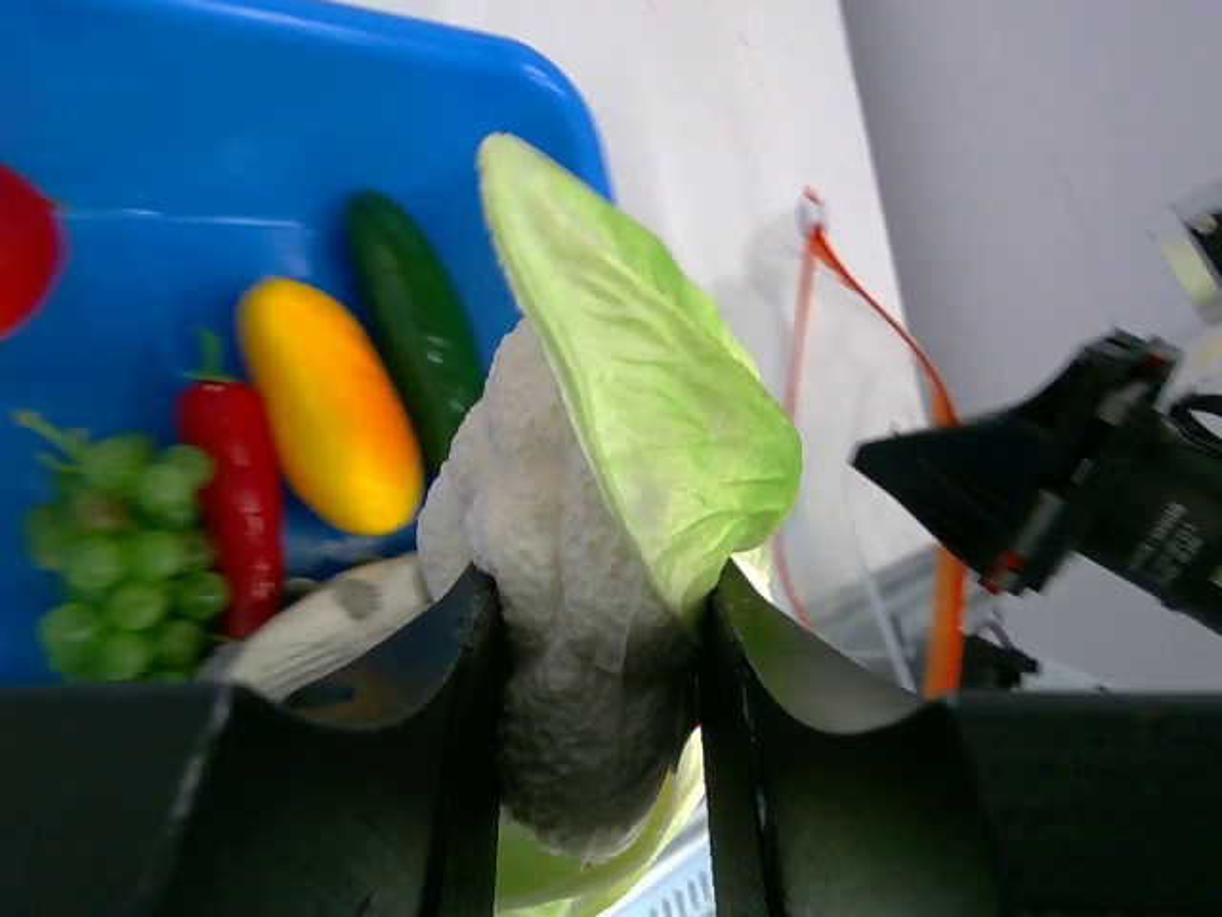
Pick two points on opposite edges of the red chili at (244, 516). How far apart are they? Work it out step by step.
True size ~ 12.5 cm
Opposite edges: (204, 344), (268, 618)
Apparent size = sqrt((268 - 204)**2 + (618 - 344)**2) = 281 px
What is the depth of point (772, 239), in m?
0.615
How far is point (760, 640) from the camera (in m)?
0.092
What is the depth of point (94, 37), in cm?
23.1
